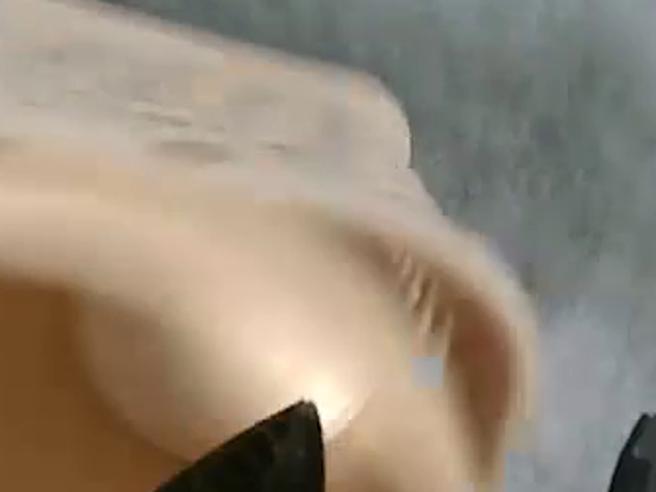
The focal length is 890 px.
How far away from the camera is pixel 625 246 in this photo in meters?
0.261

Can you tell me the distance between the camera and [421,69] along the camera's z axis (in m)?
0.257

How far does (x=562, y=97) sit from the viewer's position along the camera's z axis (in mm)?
259

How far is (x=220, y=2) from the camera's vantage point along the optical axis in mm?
255

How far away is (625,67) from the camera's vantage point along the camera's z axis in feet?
0.851

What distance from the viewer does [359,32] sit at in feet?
0.840

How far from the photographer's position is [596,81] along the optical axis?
0.259 metres

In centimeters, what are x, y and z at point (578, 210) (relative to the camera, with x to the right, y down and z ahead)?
(7.4, -1.0, 26.0)

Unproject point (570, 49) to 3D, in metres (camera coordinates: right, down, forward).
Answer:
(0.071, -0.057, 0.259)

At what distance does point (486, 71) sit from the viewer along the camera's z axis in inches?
10.15

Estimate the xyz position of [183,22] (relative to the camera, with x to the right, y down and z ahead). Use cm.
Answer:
(-4.0, -6.2, 25.4)

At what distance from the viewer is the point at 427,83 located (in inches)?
10.12

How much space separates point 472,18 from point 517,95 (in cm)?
2.5
